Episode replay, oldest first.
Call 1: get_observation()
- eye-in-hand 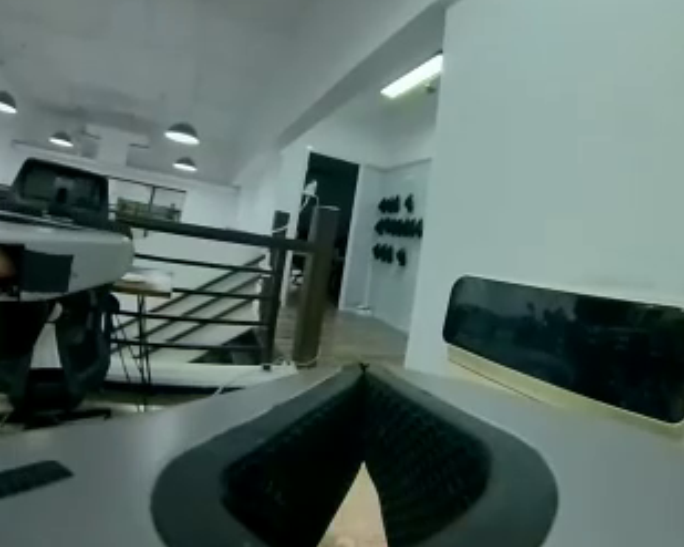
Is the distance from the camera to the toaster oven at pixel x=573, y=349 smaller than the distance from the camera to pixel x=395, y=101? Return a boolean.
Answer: True
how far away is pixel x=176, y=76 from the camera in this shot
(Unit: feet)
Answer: Its depth is about 14.4 feet.
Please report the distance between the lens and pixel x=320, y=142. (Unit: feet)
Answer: Estimated at 14.3 feet.
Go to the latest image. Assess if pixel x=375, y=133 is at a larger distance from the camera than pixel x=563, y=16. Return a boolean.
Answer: True
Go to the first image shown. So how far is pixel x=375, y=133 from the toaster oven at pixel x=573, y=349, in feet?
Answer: That's roughly 15.6 feet.
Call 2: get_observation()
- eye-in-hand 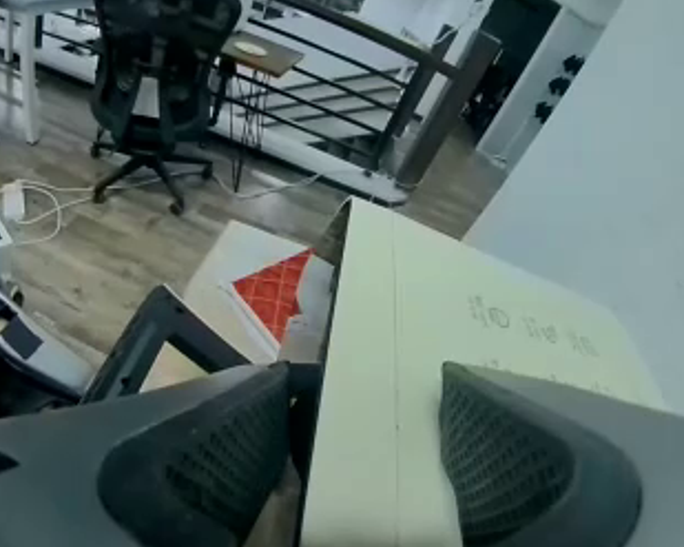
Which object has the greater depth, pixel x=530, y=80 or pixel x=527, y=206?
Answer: The more distant is pixel x=530, y=80.
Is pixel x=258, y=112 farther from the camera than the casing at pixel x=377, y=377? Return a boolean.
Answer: True
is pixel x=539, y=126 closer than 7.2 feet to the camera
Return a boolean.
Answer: False
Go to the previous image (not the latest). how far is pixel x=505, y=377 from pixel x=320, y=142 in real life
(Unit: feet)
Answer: Close to 14.8 feet.
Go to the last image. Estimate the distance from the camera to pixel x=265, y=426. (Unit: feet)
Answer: I'd estimate 0.3 feet.
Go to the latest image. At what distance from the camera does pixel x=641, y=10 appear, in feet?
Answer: 1.4 feet.
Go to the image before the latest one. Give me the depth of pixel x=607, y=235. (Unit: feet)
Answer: Roughly 2.0 feet.
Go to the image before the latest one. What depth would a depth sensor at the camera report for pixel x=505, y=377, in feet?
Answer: Depth: 1.0 feet.
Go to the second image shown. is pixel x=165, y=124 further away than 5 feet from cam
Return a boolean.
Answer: False
